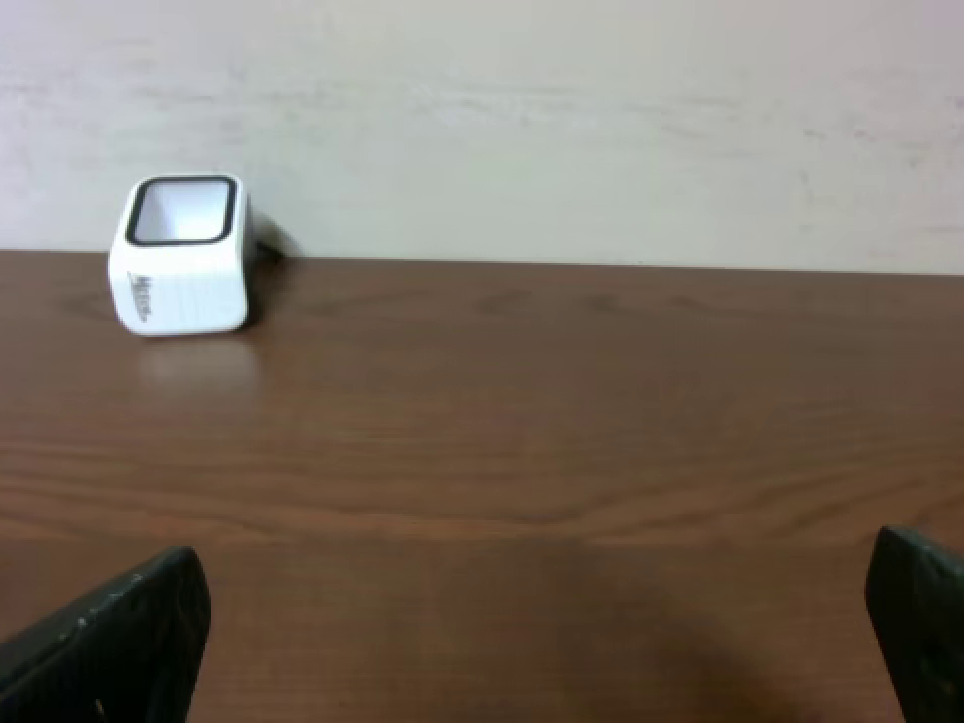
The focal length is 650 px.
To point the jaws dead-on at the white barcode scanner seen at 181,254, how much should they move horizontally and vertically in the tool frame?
24.3 centimetres left, then 5.0 centimetres down
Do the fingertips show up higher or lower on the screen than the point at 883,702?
higher
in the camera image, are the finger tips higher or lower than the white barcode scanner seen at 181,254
lower
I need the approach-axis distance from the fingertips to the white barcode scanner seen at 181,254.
about 36.7 centimetres
